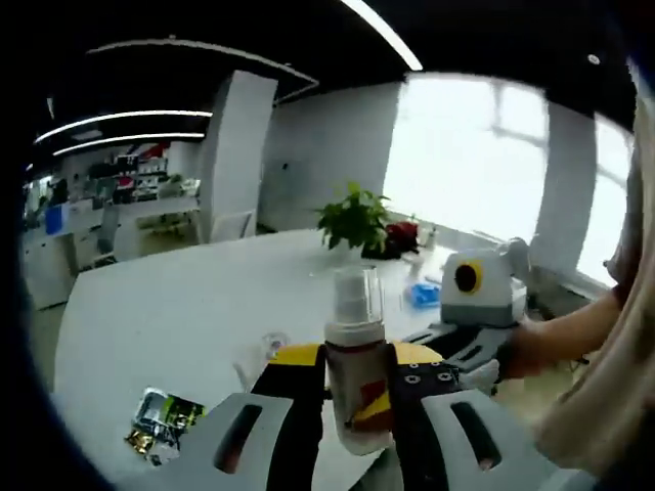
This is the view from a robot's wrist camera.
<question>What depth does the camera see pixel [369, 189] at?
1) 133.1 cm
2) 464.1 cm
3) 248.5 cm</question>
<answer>3</answer>
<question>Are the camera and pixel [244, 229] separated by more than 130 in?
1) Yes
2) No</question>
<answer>2</answer>
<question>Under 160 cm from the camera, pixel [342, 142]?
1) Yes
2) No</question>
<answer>2</answer>
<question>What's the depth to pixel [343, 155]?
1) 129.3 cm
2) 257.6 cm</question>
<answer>2</answer>
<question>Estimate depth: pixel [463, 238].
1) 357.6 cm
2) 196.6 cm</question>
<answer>2</answer>
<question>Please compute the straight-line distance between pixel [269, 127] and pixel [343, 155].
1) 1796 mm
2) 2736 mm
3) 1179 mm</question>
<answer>1</answer>
